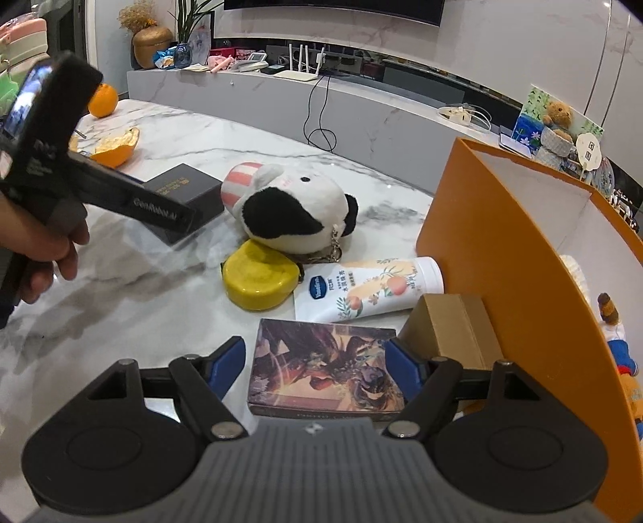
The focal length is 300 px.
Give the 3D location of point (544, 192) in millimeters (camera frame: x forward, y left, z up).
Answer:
(231, -229, 79)

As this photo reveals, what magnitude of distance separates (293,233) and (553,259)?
157 millimetres

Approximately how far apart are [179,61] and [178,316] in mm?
1967

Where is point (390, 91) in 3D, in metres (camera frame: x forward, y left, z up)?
(1.211, -0.350, 0.846)

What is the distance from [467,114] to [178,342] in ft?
4.246

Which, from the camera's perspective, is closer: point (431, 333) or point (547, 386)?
point (547, 386)

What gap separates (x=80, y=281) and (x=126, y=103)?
2.219ft

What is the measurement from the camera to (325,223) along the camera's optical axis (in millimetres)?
204

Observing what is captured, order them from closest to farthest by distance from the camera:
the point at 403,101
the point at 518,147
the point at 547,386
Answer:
the point at 547,386, the point at 518,147, the point at 403,101

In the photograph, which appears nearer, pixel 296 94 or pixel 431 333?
pixel 431 333

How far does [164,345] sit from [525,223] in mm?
232

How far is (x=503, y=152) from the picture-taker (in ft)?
0.668

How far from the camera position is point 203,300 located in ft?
0.695

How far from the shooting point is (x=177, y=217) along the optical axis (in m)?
0.184

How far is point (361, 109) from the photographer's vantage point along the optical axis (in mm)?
1099

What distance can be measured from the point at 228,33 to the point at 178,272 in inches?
76.18

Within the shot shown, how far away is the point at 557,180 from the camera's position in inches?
8.64

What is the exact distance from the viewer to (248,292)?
0.198 meters

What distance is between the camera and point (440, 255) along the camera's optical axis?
0.229m

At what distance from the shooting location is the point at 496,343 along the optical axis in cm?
13.9

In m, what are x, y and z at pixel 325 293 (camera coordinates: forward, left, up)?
(0.220, -0.007, -0.016)

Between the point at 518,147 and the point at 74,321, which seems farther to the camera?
the point at 518,147

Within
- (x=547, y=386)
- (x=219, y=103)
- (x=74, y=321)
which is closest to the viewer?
(x=547, y=386)
